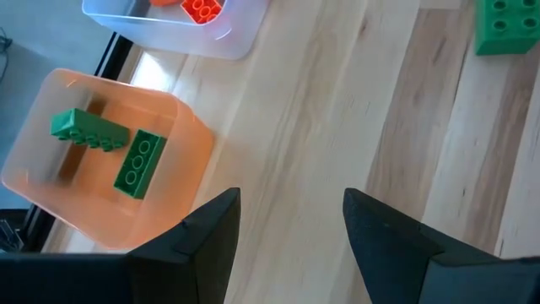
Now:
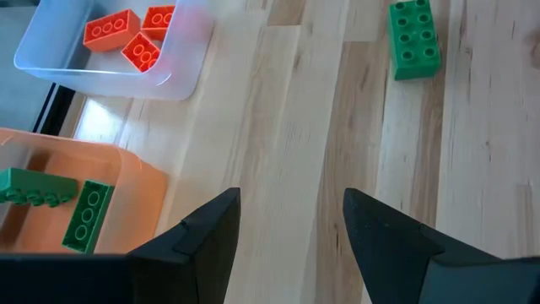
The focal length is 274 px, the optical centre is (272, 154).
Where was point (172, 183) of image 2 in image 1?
[219, 142]
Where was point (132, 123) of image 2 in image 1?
[185, 79]
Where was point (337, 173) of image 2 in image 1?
[395, 150]
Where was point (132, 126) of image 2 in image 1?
[185, 81]
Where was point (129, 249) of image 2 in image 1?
[175, 198]
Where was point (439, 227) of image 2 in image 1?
[507, 221]
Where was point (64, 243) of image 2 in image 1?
[115, 185]
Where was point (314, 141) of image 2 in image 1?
[372, 113]
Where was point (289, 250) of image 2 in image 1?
[333, 222]
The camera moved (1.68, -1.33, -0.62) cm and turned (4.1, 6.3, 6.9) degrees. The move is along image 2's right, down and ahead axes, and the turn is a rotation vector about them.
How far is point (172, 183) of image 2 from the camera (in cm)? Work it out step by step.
Same point in image 1: (219, 142)
Lens distortion: small
Without the rotation = (219, 142) rotated by (-4.1, -6.3, -6.9) degrees = (187, 170)
Shift in x = 187 - 172 = 15 px
Pixels from centre = 187 - 272 = -85 px
Depth = (focal length * move right - pixels from centre * move ahead) / shift = (274 * 1.68 - (-85) * (-0.62)) / 15 = (460.32 - 52.7) / 15 = 407.62 / 15 = 27.2 cm
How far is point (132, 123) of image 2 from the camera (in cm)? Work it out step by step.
Same point in image 1: (185, 79)
Lens distortion: small
Without the rotation = (185, 79) rotated by (-4.1, -6.3, -6.9) degrees = (145, 110)
Shift in x = 145 - 132 = 13 px
Pixels from centre = 145 - 272 = -127 px
Depth = (focal length * move right - pixels from centre * move ahead) / shift = (274 * 1.68 - (-127) * (-0.62)) / 13 = (460.32 - 78.74) / 13 = 381.58 / 13 = 29.4 cm
